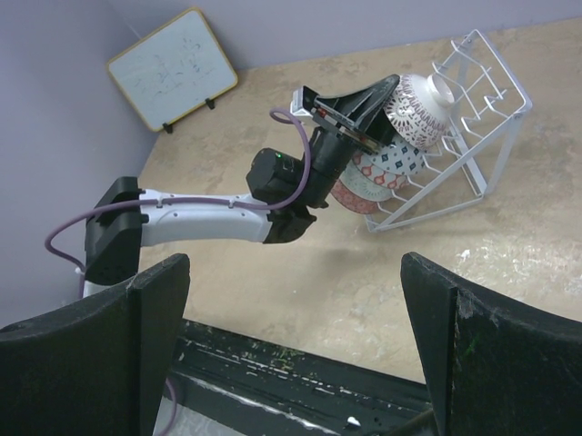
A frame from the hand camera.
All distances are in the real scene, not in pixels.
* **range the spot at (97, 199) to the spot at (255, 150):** 18.0 in
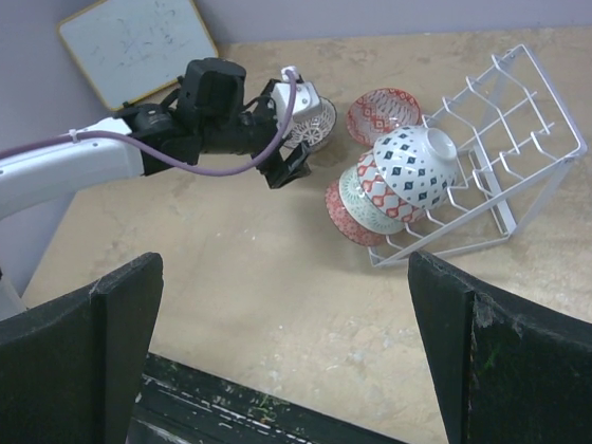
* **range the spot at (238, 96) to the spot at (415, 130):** 8.6 in
